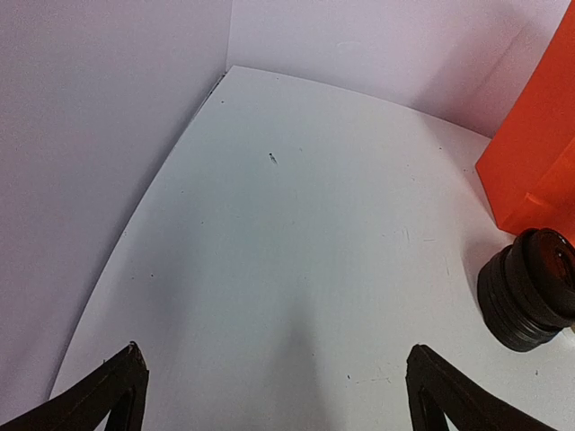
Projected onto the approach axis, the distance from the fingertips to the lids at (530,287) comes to 6.5 cm.
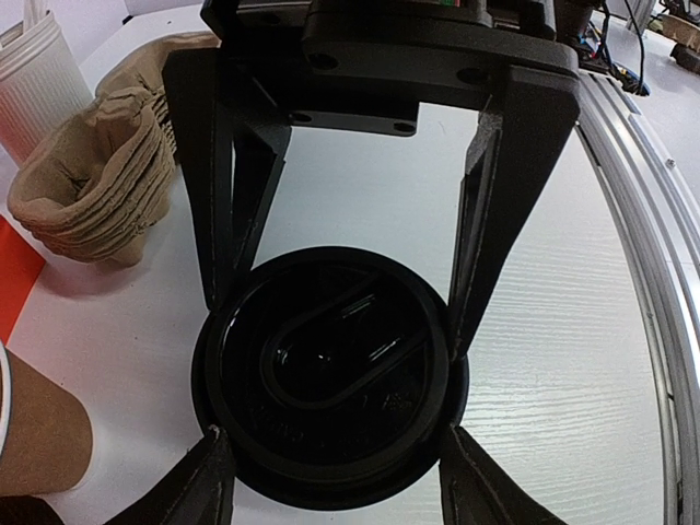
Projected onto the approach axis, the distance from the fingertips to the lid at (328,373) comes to 1.9 cm.
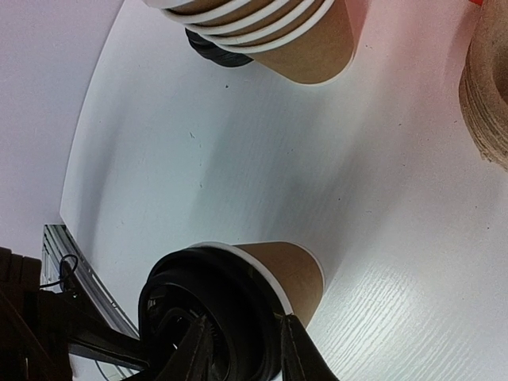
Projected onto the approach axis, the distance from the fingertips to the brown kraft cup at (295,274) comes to 5.9 cm.
